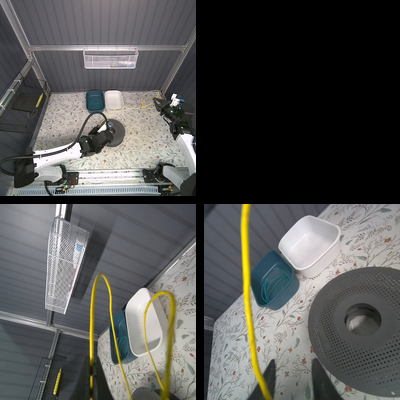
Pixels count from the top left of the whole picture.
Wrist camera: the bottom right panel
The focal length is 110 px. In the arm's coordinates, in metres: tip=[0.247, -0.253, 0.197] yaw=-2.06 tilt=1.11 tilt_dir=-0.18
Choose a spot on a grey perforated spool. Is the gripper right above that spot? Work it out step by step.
Grey perforated spool: at (382, 357)
Where the gripper would land: (331, 369)
Error right in the picture: about 0.075 m
Error up in the picture: about 0.013 m
Picture right, in the arm's axes = (cos(yaw), sin(yaw)) = (cos(-2.06), sin(-2.06)) = (-0.470, -0.883)
Picture up, in the arm's axes = (-sin(yaw), cos(yaw)) = (0.883, -0.470)
Move = error right * picture right + error up * picture up = 0.075 * (-0.470, -0.883) + 0.013 * (0.883, -0.470) = (-0.024, -0.072) m
Target = tip + move = (0.247, -0.253) + (-0.024, -0.072) = (0.223, -0.325) m
Distance to move = sqrt((-0.024)^2 + (-0.072)^2) = 0.076 m
Lined up (within 0.02 m)? 0.076 >= 0.02, so no
